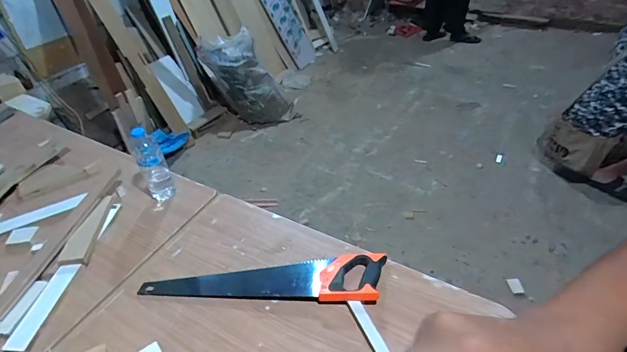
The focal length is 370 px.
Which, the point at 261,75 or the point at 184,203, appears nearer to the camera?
the point at 184,203

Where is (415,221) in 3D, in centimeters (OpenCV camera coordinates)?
(52.3, 23.4, 192.1)

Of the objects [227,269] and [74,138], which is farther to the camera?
[74,138]

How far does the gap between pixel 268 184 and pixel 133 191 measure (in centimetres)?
120.0

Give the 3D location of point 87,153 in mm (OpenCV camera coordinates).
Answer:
(-727, -74, 1201)

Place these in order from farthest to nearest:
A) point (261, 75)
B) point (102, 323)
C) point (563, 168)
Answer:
point (261, 75), point (563, 168), point (102, 323)

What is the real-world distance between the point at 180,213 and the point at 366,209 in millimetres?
1201

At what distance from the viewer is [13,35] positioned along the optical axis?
214.5 centimetres

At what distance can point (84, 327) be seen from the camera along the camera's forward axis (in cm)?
75.5

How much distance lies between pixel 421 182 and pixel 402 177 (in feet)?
0.361

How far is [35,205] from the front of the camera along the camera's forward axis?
1047 mm

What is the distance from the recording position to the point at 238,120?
9.025 feet

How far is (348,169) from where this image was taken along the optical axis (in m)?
2.258

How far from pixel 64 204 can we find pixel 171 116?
1676 mm

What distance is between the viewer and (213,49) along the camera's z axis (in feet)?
8.251

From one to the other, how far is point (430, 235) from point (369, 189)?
0.435 m

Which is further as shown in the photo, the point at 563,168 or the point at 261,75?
the point at 261,75

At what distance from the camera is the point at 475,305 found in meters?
0.753

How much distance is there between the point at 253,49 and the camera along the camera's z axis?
2518mm

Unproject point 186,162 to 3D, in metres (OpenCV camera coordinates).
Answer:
(-0.816, -0.085, 2.402)

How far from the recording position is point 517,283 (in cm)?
161.1

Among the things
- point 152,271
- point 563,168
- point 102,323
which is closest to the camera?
point 102,323

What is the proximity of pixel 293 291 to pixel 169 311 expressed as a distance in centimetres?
26.1
